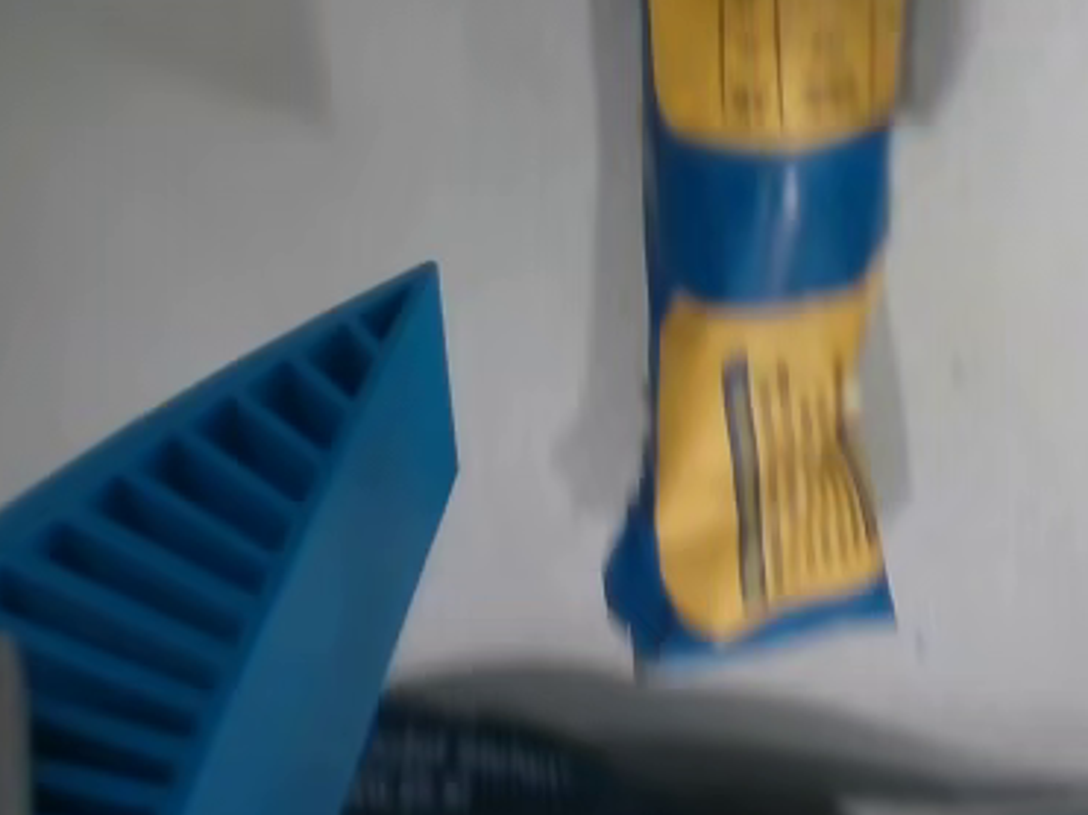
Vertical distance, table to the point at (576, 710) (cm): 0.0
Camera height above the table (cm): 23.6
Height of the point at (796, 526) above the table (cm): 3.0
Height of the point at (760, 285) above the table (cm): 3.5
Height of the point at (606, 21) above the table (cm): 0.0
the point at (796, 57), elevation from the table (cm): 3.4
